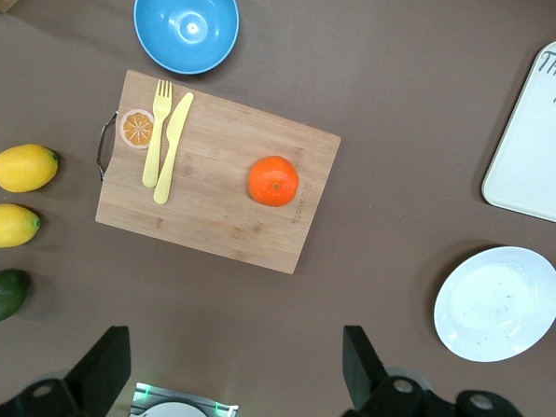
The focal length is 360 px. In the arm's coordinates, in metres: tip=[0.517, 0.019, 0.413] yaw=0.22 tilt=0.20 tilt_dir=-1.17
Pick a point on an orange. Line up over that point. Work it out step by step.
Orange: pixel (272, 174)
Going straight down, the gripper lands at: (243, 164)
Gap right in the picture ≈ 0.040 m
Gap up in the picture ≈ -0.004 m
Picture right, in the arm's axes = (cos(yaw), sin(yaw)) = (cos(0.22), sin(0.22)) = (0.976, 0.218)
Picture up, in the arm's axes = (-sin(yaw), cos(yaw)) = (-0.218, 0.976)
Move = gap right × picture right + gap up × picture up = 0.040 × (0.976, 0.218) + (-0.004) × (-0.218, 0.976) = (0.040, 0.005) m
New position = tip + move = (0.517, 0.019) + (0.040, 0.005) = (0.557, 0.024) m
Distance to move = √(0.040² + 0.005²) = 0.040 m
Already lined up (within 0.02 m)? 0.040 ≥ 0.02, so no
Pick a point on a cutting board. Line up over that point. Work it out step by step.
Cutting board: pixel (211, 215)
Going straight down, the gripper lands at: (243, 164)
Gap right in the picture ≈ -0.054 m
Gap up in the picture ≈ -0.081 m
Picture right, in the arm's axes = (cos(yaw), sin(yaw)) = (cos(0.22), sin(0.22)) = (0.976, 0.218)
Picture up, in the arm's axes = (-sin(yaw), cos(yaw)) = (-0.218, 0.976)
Move = gap right × picture right + gap up × picture up = -0.054 × (0.976, 0.218) + (-0.081) × (-0.218, 0.976) = (-0.035, -0.091) m
New position = tip + move = (0.517, 0.019) + (-0.035, -0.091) = (0.482, -0.072) m
Distance to move = √((-0.035)² + (-0.091)²) = 0.097 m
Already lined up (within 0.02 m)? 0.097 ≥ 0.02, so no
